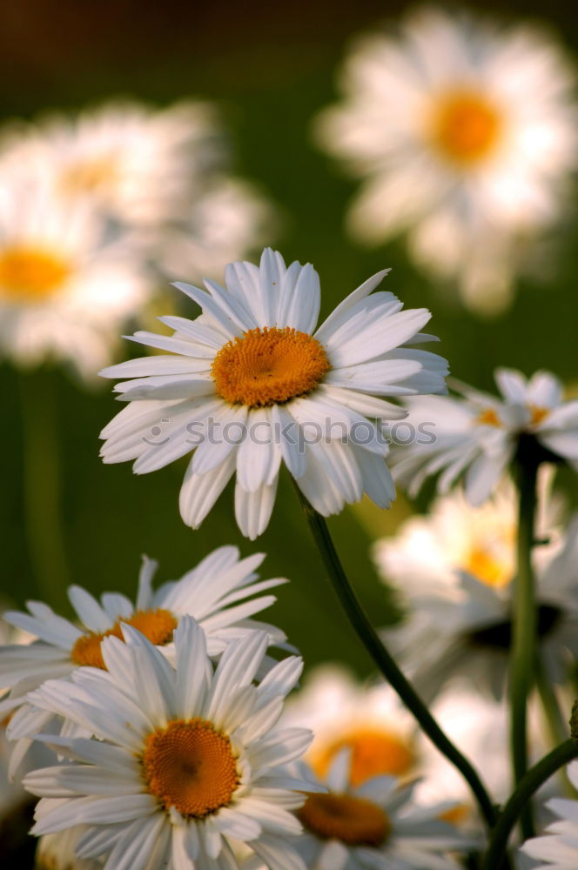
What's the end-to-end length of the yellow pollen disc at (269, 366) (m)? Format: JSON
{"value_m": 0.021}
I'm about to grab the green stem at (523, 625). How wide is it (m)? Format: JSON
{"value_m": 0.004}
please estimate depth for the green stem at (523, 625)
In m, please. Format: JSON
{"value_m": 0.324}
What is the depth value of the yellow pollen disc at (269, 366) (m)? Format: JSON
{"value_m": 0.305}
